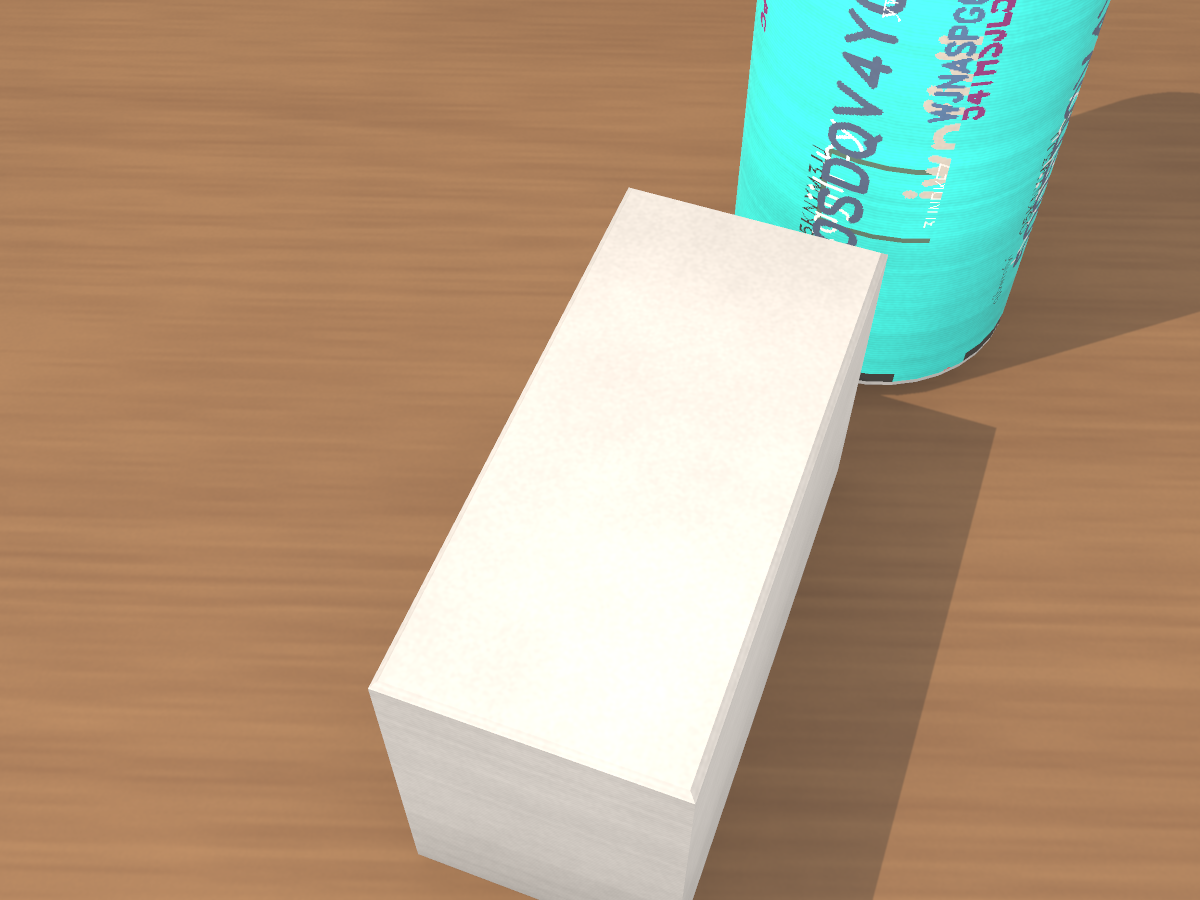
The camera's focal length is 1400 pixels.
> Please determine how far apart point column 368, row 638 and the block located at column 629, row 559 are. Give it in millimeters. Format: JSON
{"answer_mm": 73}
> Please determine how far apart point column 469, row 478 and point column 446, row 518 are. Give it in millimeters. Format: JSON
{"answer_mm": 9}
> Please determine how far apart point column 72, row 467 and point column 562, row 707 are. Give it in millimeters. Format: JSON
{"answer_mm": 130}
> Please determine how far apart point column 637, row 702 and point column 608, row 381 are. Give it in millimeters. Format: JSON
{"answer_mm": 48}
